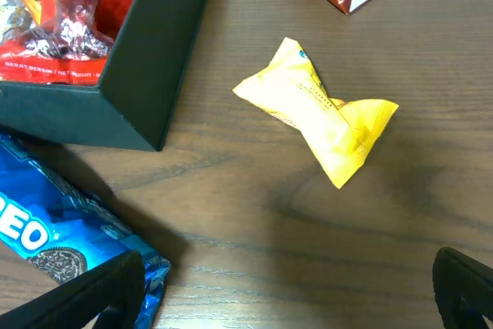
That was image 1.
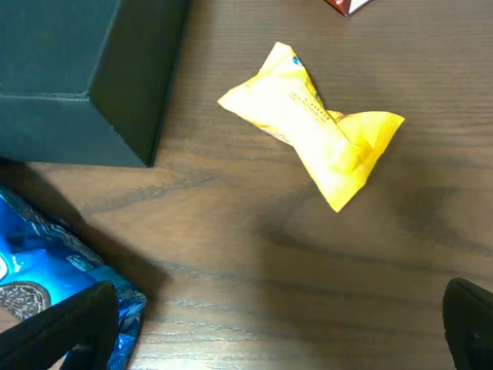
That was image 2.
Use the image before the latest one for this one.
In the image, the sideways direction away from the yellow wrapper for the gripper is left.
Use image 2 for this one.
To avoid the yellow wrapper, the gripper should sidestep left.
